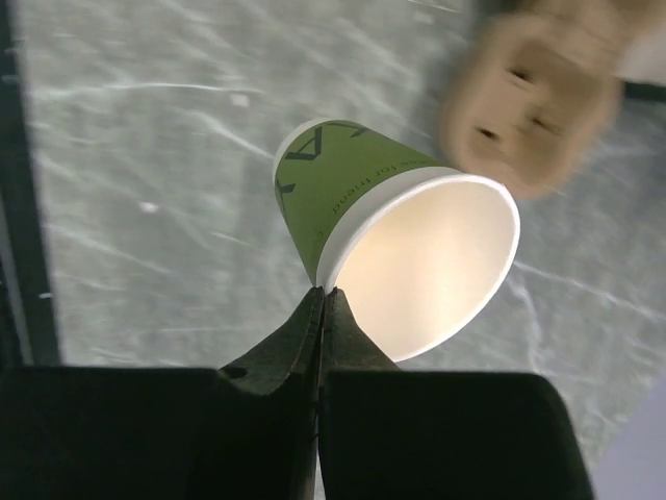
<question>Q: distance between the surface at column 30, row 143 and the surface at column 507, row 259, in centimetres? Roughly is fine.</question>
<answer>approximately 31 cm</answer>
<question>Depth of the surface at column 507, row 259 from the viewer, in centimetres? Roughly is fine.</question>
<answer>approximately 17 cm</answer>
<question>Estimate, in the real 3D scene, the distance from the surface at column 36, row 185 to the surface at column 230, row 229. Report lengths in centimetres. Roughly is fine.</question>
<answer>approximately 14 cm</answer>
